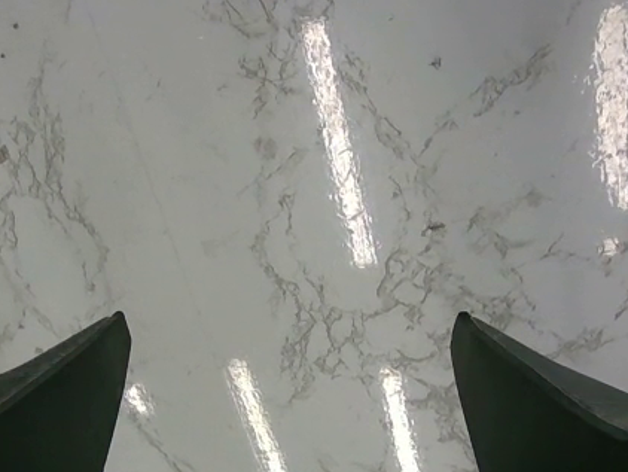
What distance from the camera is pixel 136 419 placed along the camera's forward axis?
45.9 centimetres

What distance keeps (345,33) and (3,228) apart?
28.7cm

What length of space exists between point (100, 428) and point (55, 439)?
2.5 cm

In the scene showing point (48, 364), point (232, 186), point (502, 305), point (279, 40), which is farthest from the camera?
point (232, 186)

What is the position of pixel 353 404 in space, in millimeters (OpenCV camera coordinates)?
(25, 108, 373)

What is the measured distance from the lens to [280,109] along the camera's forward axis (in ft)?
0.966

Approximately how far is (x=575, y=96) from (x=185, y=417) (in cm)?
34.2

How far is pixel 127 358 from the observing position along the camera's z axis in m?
0.147

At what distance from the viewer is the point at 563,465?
0.089 metres

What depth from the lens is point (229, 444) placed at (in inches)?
17.07

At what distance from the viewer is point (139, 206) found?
354 mm

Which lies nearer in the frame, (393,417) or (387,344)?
(387,344)

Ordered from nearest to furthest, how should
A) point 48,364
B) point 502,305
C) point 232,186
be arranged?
point 48,364 < point 502,305 < point 232,186

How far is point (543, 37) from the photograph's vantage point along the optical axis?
0.242m

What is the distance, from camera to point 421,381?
0.345m

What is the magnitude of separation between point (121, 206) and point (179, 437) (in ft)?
0.654

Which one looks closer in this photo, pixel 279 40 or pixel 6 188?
pixel 279 40

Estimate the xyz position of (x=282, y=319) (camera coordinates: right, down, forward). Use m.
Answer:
(-0.020, 0.051, 0.358)

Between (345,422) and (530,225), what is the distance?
0.183m

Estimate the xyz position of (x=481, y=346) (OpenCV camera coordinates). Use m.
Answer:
(0.036, 0.024, 0.127)

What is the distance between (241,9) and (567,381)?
235 mm

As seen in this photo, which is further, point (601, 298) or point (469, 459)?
point (469, 459)

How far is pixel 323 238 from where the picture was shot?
1.055ft
